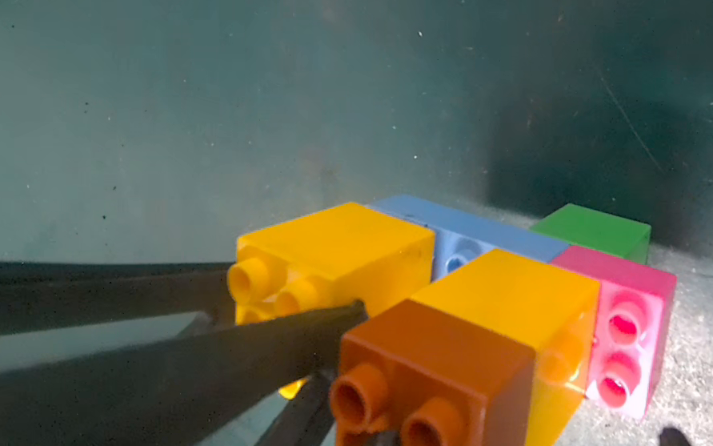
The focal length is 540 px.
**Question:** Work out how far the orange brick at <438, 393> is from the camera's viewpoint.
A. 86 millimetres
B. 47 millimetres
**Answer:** A

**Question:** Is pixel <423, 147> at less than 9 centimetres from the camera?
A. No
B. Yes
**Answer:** A

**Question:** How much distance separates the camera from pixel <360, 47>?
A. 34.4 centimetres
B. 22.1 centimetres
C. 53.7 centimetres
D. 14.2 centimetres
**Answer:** B

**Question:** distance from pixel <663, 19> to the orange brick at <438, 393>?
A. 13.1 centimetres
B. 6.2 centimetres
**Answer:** A

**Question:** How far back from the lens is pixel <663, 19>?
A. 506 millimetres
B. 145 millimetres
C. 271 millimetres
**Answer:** B

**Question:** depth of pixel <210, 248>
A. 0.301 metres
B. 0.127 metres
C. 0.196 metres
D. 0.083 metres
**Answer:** A

